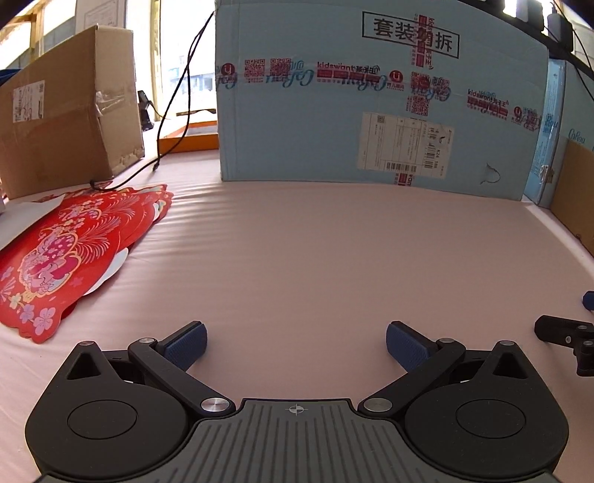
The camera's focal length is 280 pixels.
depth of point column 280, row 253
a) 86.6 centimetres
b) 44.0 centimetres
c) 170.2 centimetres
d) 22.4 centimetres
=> d
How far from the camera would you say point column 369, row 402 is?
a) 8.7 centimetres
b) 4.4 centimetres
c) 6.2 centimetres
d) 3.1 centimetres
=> c
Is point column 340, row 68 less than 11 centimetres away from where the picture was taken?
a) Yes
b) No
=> b
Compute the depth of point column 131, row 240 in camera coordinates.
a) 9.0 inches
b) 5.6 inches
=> a
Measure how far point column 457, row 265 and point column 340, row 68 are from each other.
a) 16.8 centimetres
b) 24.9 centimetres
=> b
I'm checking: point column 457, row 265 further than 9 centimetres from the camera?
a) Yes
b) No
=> a
